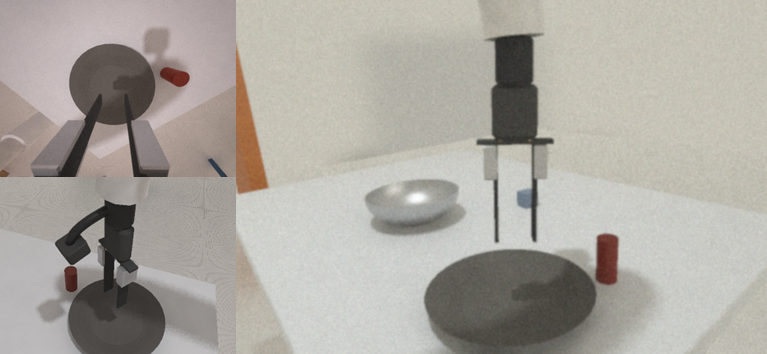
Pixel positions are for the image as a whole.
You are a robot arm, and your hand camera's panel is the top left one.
How far away from the viewer does the plate at (112, 81) sit, in centimeters? Digits only. -> 23.8
please estimate depth for point (81, 39)
In centimeters, please. Digits only. -> 21.0
If I'm looking through this camera, how far away is the cylinder at (175, 76), in centimeters? Digits only. -> 16.8
